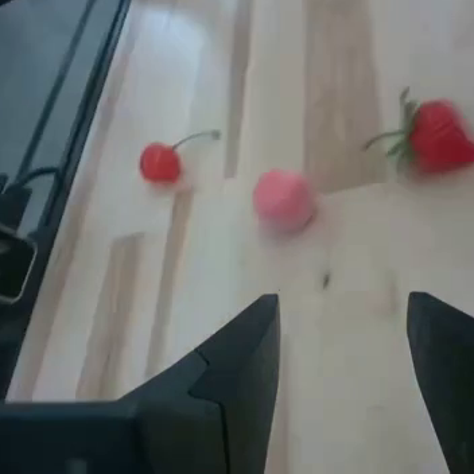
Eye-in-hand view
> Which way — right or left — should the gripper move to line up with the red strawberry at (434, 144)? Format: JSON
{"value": "right"}
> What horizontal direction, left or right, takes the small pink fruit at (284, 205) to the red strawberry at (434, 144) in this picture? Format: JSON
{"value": "right"}
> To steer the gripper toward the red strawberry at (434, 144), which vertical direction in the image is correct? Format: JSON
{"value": "up"}
